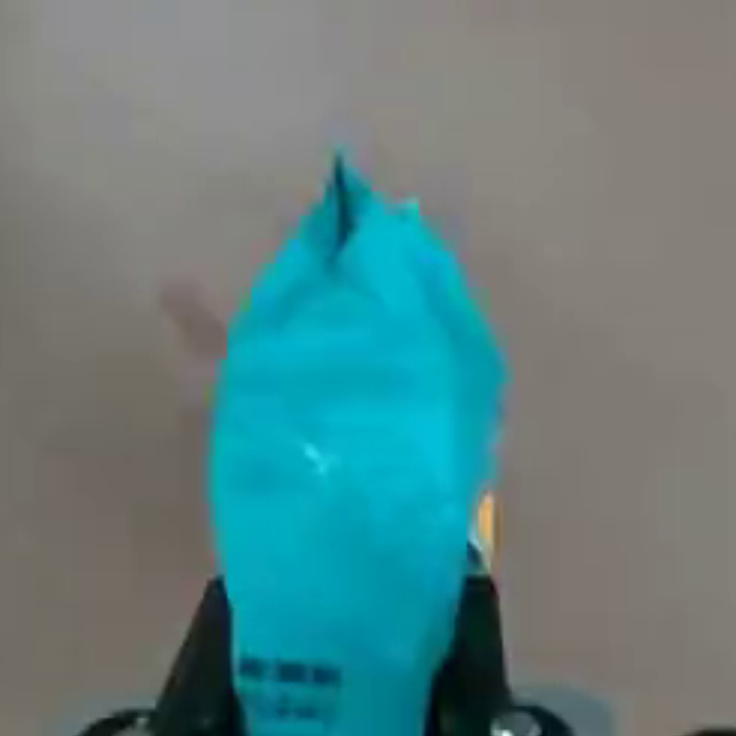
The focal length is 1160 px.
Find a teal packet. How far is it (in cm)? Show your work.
Position in the image: (363, 381)
Edges: (217, 536), (466, 568)
Size in the image = √((466 − 217)² + (568 − 536)²) = 251 px
True size ≈ 2.6 cm
Depth = focal length × true size / size in the image = 1160 × 2.6 / 251 = 12.0 cm
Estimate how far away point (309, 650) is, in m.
0.12
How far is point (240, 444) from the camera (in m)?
0.12
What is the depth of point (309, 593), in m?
0.12
